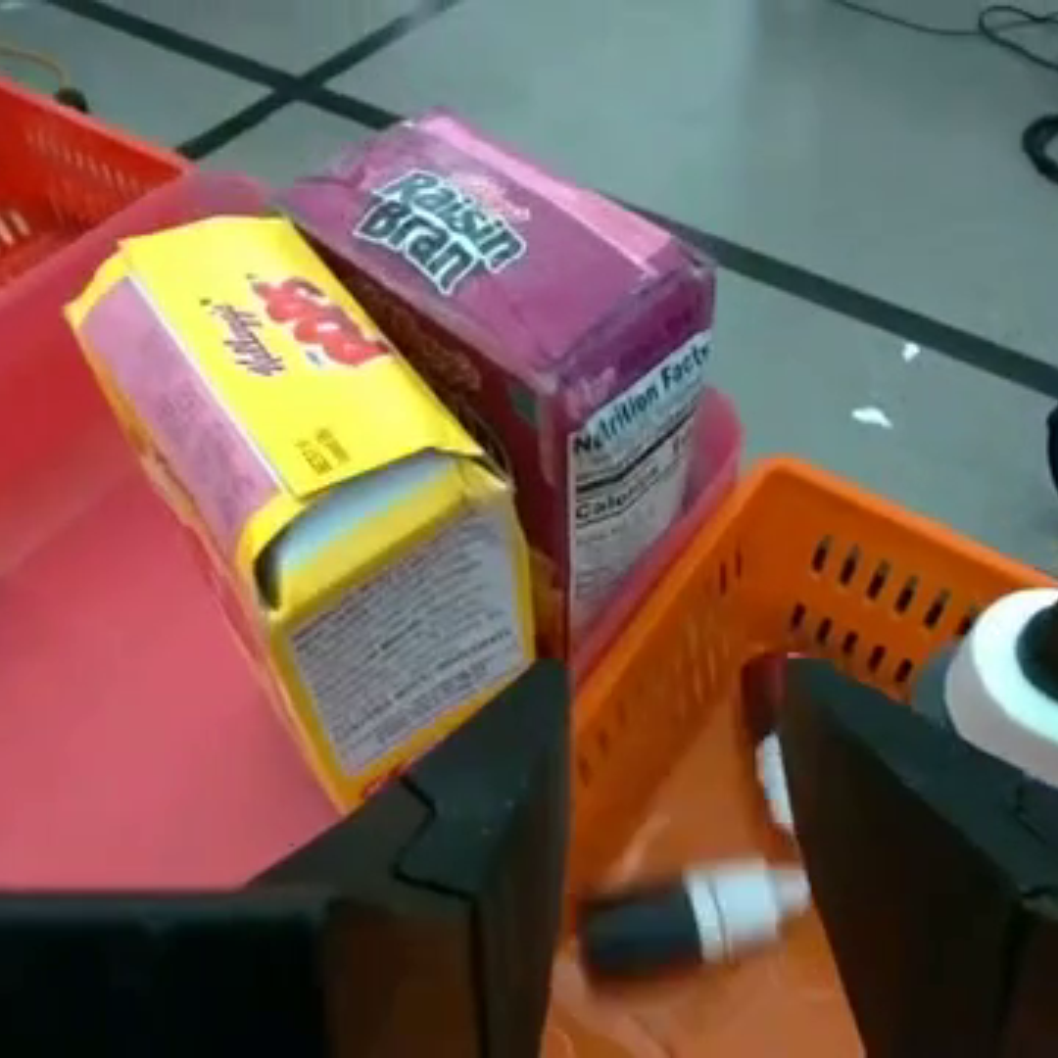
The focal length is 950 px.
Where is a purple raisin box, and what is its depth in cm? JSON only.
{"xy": [539, 298], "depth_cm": 14.8}
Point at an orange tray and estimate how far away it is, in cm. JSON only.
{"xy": [821, 574], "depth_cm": 22.7}
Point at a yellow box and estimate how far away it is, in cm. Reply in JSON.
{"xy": [318, 468], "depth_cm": 12.0}
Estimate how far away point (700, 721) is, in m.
0.236
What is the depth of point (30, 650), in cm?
25.6
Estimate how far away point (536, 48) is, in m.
2.166
